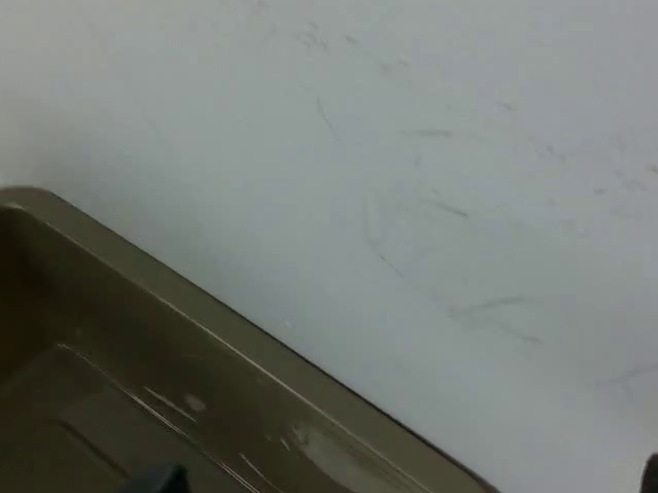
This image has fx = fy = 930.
Point (438, 176) is at a depth of 22.1 cm.
From the lens, point (612, 23) is about 15.6 cm away.
The distance from the camera to point (265, 246) is 31.7 cm.
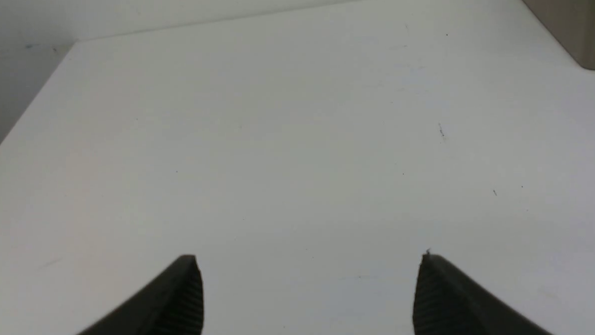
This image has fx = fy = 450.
Point (403, 131) is at a depth of 36.8 cm.
From the lens, point (403, 22) is about 50.2 cm away.
The distance from the camera to point (133, 77) is 49.7 cm.
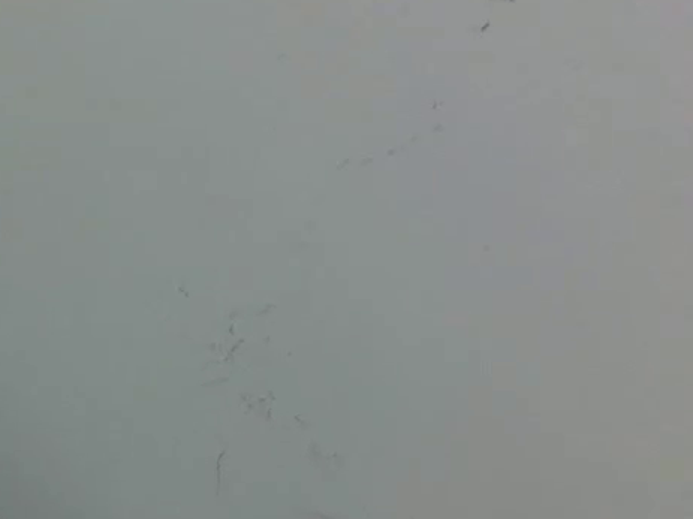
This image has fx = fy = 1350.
Point (419, 5) is at a depth of 32.0 cm.
From the lens, point (660, 187) is about 29.9 cm away.
The distance from the camera to point (90, 90) is 37.6 cm.
